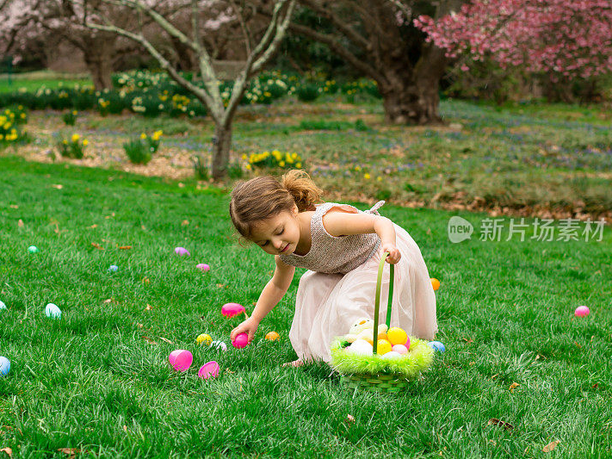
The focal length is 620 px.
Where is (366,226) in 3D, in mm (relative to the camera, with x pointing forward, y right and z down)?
(2803, 274, -16)

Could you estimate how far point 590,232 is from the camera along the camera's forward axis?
758 cm

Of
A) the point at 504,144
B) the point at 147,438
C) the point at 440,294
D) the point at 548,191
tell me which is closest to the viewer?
the point at 147,438

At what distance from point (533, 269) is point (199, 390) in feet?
12.5

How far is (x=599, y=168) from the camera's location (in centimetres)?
1120

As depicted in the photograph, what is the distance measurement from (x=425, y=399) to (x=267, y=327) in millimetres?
1272

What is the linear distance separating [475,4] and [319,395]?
11575mm

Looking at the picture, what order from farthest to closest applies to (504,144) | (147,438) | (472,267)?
(504,144), (472,267), (147,438)

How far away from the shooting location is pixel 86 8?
884cm

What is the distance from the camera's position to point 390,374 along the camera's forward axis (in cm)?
244

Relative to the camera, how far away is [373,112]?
18604mm

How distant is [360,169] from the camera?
9.85 meters

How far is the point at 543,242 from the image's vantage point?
22.3 ft

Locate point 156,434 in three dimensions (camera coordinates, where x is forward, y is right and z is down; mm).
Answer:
(2112, -517, 706)

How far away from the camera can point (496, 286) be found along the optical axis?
15.7 ft

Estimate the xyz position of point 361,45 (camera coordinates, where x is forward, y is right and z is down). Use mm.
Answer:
(15451, 1401, -4619)

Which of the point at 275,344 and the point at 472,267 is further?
the point at 472,267

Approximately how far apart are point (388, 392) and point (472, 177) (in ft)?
24.2

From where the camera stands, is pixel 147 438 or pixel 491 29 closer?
pixel 147 438

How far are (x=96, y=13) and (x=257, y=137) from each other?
4.67 m

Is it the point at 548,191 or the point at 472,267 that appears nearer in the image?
the point at 472,267

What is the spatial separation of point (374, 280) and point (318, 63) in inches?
927

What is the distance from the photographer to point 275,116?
17346 mm
